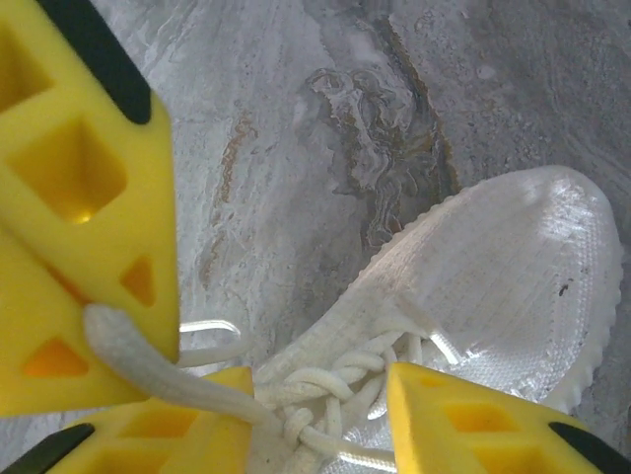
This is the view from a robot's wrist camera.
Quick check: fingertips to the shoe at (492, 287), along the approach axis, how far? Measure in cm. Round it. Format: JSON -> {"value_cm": 6}
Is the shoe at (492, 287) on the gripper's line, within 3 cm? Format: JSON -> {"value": false}
